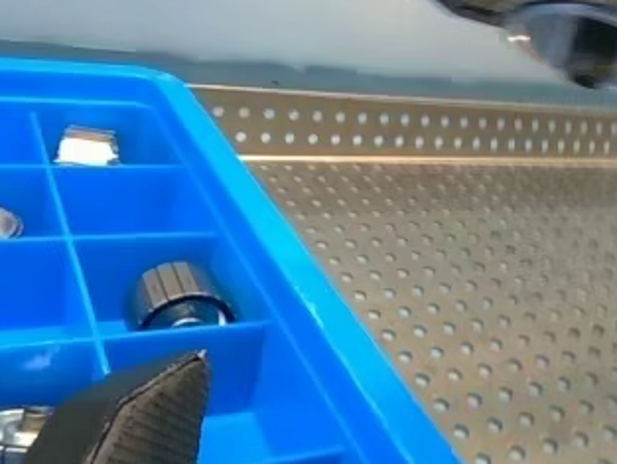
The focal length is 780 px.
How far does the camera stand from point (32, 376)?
22.2 centimetres

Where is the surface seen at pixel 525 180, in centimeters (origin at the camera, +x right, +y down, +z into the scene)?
(16.4, -3.9, 57.6)

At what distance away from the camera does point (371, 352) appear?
0.697 feet

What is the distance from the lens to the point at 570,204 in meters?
0.556

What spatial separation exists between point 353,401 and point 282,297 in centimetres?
4.8

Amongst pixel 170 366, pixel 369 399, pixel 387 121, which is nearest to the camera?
pixel 170 366

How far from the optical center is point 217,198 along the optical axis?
0.283 m

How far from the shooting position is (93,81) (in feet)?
1.143

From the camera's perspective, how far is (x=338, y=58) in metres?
0.631

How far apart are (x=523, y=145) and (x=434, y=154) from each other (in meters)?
0.083

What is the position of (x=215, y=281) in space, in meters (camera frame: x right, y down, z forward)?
(-0.032, 0.018, 0.281)

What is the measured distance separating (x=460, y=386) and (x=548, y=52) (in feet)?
0.711

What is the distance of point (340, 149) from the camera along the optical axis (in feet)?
1.801

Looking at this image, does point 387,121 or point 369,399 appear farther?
point 387,121

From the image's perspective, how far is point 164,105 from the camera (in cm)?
34.3

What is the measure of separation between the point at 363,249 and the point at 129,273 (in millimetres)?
186

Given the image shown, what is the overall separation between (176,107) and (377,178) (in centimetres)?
22.2

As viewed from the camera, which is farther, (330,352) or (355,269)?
(355,269)

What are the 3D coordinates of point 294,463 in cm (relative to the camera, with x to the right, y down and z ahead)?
(-0.3, 5.9, 20.0)

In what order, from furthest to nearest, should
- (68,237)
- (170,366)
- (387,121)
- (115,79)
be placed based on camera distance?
(387,121), (115,79), (68,237), (170,366)

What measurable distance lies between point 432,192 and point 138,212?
257 mm

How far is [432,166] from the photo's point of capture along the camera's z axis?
1.853 feet
